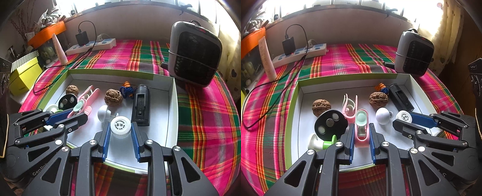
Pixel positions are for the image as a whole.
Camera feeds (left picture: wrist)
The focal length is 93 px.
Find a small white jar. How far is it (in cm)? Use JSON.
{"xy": [120, 127], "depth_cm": 11.1}
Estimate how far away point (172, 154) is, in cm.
6.1
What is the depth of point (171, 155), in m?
0.061
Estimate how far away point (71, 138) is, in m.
0.131
